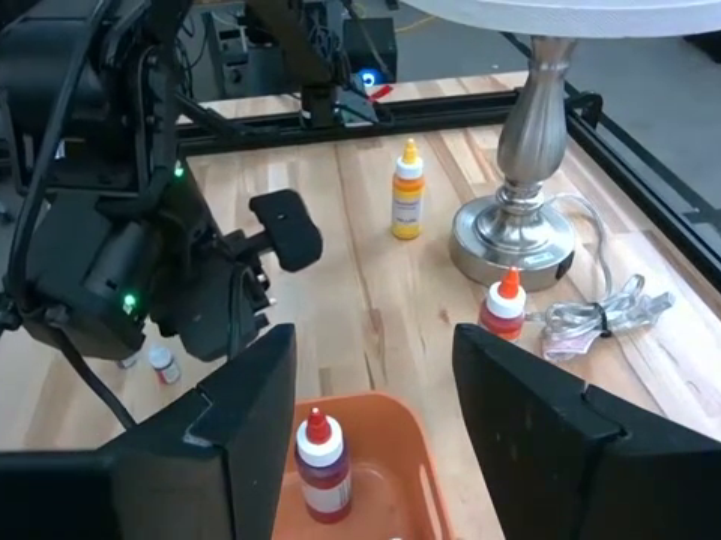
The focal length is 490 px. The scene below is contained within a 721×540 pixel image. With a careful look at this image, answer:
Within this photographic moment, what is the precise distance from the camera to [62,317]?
21.9cm

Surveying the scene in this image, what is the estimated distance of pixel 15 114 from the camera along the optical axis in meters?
0.22

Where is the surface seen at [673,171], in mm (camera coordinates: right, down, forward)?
(1327, -418, 2118)

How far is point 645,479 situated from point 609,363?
434 millimetres

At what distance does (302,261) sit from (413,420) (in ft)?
0.46

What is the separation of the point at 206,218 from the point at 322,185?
0.35 meters

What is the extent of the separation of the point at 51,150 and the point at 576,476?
23.4 cm

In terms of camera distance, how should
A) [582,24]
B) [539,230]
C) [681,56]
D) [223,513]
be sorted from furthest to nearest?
[681,56], [539,230], [582,24], [223,513]

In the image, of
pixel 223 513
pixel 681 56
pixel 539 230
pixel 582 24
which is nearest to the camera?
pixel 223 513

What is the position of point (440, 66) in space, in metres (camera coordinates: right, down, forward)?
(0.468, -1.193, 2.876)

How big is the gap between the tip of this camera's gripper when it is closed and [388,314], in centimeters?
38.2

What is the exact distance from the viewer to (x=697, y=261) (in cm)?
52.3

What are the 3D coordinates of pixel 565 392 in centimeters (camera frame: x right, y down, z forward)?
(3.1, 1.9, 7.6)

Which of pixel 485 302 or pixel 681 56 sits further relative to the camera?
pixel 681 56

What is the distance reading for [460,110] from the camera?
76.5 centimetres

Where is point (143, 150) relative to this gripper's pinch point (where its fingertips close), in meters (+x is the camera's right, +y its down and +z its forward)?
(-0.110, -0.075, 0.119)

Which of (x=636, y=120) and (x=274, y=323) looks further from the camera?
(x=636, y=120)

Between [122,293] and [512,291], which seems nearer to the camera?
[122,293]

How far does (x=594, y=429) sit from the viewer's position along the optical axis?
2.58 inches

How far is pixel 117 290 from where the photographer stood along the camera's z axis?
0.750ft

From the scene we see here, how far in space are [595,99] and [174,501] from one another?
2.759ft

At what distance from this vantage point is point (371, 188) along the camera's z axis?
0.65m

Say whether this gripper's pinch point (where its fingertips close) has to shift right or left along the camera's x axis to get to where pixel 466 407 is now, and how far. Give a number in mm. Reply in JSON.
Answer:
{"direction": "right", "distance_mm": 17}

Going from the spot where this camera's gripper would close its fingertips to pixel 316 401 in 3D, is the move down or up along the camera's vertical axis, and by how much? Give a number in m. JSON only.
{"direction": "down", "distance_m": 0.070}

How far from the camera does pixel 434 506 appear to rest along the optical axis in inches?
11.51

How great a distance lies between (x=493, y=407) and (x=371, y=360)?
362 millimetres

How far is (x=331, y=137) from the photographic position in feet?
2.42
